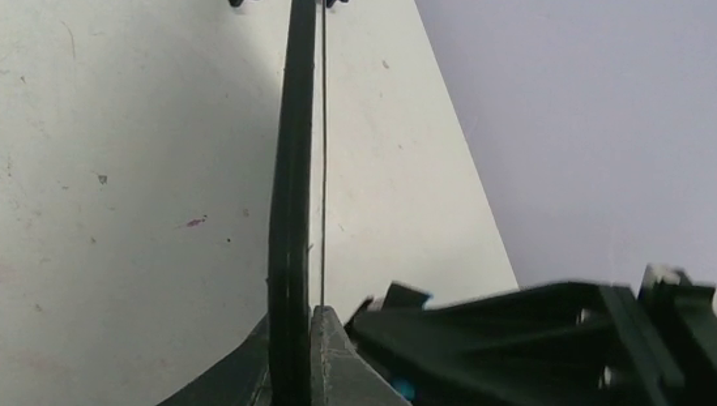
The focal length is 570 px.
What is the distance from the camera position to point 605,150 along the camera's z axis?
0.712 m

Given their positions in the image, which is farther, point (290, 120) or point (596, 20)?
point (596, 20)

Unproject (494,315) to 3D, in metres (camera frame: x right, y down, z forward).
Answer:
(0.044, 0.037, 0.185)

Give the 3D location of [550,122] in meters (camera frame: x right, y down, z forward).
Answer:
(0.240, -0.100, 0.736)

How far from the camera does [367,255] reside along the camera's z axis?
0.437m

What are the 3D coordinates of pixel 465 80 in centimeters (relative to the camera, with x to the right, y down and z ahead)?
(14.0, -16.1, 77.5)

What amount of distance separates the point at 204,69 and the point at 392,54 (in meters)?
0.321

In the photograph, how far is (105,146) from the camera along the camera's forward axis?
260mm

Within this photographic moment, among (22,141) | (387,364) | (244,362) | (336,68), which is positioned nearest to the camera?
(244,362)

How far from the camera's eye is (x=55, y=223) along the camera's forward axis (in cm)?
22.5

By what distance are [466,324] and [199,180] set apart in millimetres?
180

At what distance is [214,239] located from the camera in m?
0.301

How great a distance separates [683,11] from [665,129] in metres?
0.129

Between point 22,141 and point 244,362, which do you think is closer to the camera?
point 244,362

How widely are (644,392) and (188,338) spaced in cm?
19.8

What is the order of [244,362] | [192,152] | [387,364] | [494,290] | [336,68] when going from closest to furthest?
[244,362] → [387,364] → [192,152] → [336,68] → [494,290]

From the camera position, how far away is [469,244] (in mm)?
641

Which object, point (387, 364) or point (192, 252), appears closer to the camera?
point (387, 364)

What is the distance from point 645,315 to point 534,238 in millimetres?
619

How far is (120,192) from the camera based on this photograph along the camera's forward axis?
0.259 m

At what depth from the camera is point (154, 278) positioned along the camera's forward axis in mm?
258

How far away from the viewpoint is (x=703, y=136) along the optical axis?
665mm
